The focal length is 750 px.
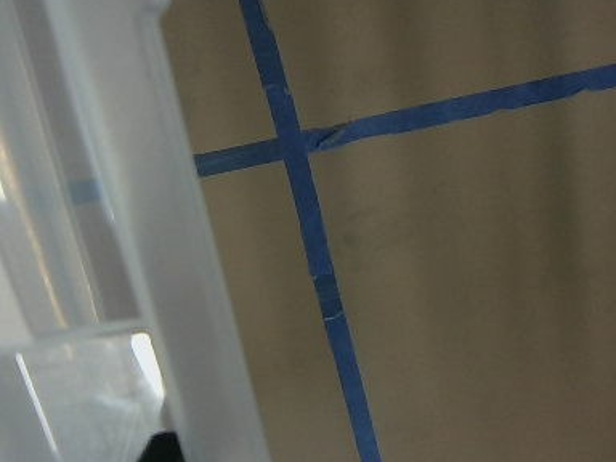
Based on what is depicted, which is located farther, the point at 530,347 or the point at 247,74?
the point at 530,347

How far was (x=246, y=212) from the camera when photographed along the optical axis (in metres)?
0.321

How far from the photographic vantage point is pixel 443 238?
32.5cm

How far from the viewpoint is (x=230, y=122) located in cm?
30.3

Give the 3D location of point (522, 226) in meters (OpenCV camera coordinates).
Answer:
(0.094, -0.002, 0.323)

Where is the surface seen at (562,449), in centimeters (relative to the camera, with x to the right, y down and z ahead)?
(12.8, 11.0, 37.7)

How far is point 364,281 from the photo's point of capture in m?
0.335

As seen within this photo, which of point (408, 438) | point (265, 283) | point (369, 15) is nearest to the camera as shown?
point (369, 15)

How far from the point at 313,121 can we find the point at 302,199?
0.035 metres

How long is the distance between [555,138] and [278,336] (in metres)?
0.152

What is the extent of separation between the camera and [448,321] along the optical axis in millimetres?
344

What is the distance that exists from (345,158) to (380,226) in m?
0.036

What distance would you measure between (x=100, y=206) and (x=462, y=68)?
0.160m

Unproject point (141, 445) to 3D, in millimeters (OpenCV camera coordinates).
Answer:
(-74, 96, 351)

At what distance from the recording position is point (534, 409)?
366 millimetres

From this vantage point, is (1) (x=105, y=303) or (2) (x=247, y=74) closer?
(2) (x=247, y=74)

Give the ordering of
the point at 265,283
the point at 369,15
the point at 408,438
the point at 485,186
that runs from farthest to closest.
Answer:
the point at 408,438, the point at 265,283, the point at 485,186, the point at 369,15

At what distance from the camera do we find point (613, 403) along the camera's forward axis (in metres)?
0.364

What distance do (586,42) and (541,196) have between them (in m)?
0.068

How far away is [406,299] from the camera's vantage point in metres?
0.339

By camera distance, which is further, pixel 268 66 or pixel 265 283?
pixel 265 283

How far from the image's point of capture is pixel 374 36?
0.942 feet

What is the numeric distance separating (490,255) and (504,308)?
0.029 meters
